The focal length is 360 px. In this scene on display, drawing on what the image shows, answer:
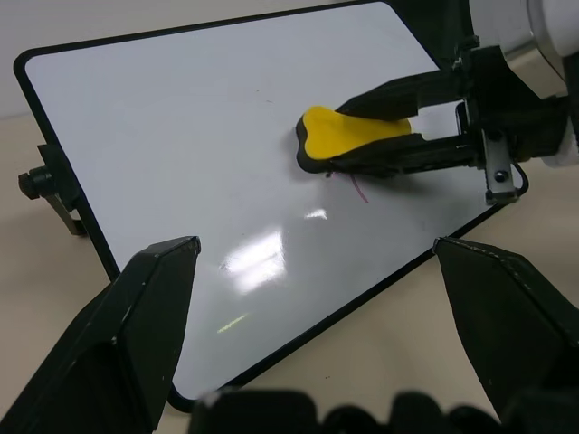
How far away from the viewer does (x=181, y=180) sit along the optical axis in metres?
0.18

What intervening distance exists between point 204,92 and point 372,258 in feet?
0.46

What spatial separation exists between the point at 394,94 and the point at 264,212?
0.324 ft

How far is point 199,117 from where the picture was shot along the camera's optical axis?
0.21 m

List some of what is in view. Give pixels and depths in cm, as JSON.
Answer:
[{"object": "eraser", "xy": [348, 139], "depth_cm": 20.8}, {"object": "drawings", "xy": [358, 189], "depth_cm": 21.4}]

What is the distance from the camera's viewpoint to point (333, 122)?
0.21m

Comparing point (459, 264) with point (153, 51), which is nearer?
point (459, 264)

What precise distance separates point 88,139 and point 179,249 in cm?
12.2

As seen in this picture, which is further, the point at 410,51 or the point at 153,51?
the point at 410,51

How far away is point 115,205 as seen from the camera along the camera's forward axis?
0.17 metres

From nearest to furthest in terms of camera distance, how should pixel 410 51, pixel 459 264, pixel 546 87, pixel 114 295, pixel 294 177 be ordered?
pixel 114 295 → pixel 459 264 → pixel 546 87 → pixel 294 177 → pixel 410 51

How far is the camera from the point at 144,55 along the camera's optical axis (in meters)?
0.21

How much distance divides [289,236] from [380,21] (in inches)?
8.66

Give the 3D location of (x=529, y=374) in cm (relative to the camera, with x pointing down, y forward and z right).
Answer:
(2.9, 6.6, 4.5)

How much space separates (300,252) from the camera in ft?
0.61

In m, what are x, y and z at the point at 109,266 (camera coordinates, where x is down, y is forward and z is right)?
(0.021, 0.154, -0.078)

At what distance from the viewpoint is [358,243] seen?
0.20 m

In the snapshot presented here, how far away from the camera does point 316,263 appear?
187 millimetres
